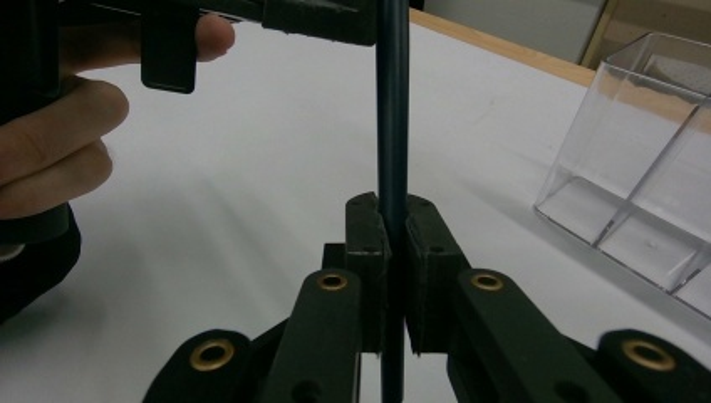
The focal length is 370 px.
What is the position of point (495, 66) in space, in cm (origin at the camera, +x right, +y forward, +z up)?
(15.3, 39.3, 14.7)

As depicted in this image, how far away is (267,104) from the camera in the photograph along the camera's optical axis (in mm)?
339

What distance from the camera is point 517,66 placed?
39.2 centimetres

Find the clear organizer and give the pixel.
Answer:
(644, 168)

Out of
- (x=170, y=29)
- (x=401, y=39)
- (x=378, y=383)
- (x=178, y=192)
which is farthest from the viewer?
(x=178, y=192)

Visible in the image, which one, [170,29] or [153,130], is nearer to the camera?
[170,29]

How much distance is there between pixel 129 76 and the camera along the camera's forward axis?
38.0 cm

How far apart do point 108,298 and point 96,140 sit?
93 millimetres

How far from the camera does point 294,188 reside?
257 mm

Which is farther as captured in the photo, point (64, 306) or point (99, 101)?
point (64, 306)

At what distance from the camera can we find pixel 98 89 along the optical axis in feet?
0.46

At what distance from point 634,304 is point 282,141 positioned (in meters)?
0.25

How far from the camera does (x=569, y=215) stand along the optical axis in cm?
22.0

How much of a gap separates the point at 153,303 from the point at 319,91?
0.24m

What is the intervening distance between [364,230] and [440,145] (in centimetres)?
22.7

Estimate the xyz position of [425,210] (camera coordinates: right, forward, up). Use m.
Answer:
(0.017, 0.089, -0.002)

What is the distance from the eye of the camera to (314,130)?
12.16 inches

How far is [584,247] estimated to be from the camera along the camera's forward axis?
0.22 m
